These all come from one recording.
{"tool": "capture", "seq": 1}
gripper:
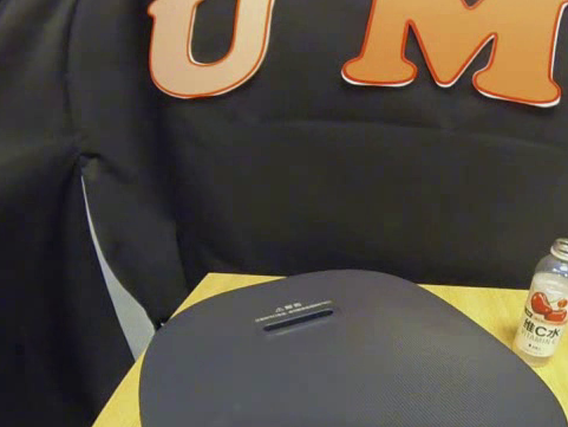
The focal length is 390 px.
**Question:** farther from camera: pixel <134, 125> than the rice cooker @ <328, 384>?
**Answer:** Yes

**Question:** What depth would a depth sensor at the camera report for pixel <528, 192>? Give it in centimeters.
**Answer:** About 54.6 centimeters

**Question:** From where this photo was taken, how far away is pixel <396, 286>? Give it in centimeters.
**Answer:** About 25.2 centimeters

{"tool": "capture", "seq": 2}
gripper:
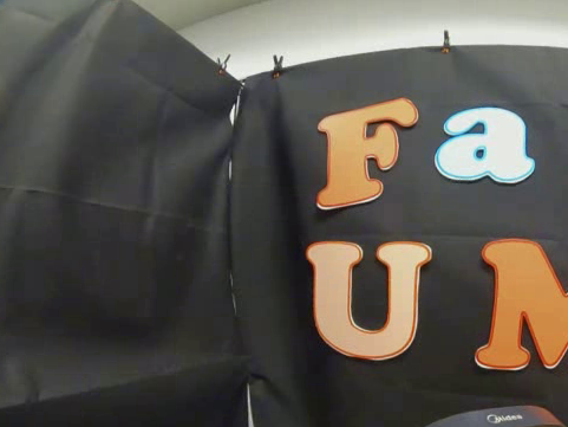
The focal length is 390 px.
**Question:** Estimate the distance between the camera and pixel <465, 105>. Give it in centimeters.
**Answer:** About 83.8 centimeters

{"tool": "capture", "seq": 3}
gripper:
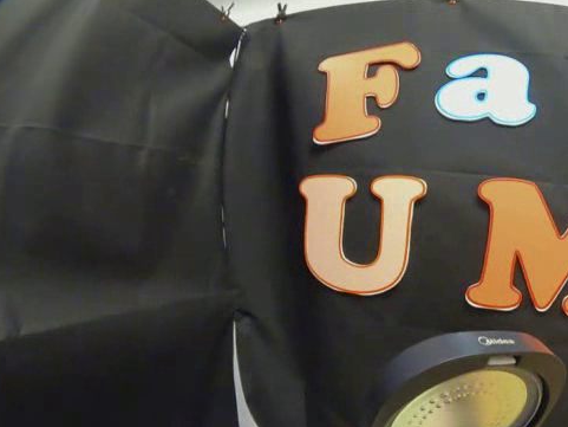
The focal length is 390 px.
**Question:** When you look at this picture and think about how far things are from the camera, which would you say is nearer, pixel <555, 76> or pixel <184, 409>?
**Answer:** Pixel <555, 76>

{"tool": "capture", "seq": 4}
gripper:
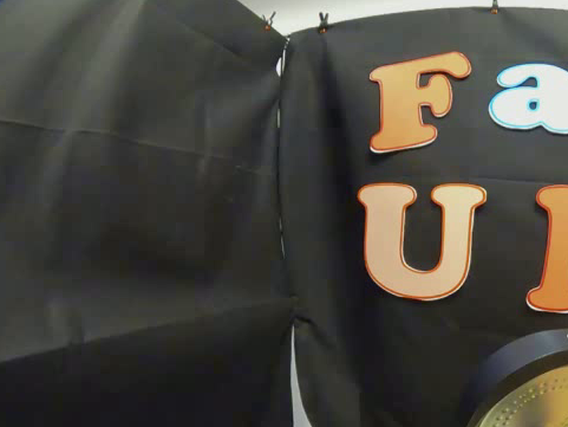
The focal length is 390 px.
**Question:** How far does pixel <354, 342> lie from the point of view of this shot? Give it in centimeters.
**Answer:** About 96.2 centimeters

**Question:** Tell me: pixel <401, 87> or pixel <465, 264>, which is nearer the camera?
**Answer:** Pixel <465, 264>

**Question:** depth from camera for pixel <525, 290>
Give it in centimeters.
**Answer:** About 65.2 centimeters

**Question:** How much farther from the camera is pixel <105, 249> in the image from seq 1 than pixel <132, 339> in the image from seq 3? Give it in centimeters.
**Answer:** 17.8 centimeters

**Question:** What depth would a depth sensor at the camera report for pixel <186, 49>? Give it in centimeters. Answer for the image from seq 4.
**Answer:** About 84.4 centimeters

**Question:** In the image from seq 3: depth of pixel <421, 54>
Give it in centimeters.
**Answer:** About 84.2 centimeters

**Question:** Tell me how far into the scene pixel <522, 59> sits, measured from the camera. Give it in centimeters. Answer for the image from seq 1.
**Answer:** About 47.7 centimeters

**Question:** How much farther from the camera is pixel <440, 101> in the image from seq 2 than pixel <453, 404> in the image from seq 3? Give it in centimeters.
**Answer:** 58.6 centimeters

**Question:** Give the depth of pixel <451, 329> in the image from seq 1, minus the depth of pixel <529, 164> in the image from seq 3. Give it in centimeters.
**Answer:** -46.5 centimeters

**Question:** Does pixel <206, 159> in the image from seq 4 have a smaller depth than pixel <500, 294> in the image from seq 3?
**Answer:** No

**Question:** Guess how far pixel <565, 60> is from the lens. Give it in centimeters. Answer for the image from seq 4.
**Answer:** About 68.3 centimeters

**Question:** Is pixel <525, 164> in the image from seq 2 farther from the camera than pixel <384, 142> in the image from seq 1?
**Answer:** Yes

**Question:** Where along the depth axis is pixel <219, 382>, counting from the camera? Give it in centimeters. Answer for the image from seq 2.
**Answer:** About 87.6 centimeters

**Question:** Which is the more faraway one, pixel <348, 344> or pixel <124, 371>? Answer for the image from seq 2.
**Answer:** Pixel <348, 344>

